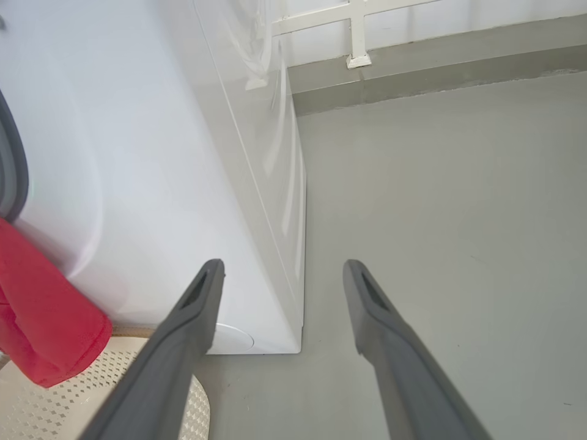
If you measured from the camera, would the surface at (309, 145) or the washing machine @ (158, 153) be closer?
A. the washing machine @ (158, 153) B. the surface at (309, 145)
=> A
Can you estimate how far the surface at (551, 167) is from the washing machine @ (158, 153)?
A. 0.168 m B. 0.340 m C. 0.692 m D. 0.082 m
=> C
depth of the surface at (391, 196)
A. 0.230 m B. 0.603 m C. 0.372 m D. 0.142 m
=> B
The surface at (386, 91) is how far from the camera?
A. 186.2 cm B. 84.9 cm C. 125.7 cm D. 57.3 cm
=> B
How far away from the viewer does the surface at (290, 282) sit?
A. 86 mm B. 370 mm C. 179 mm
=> B
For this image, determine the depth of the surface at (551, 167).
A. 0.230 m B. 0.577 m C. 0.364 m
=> B
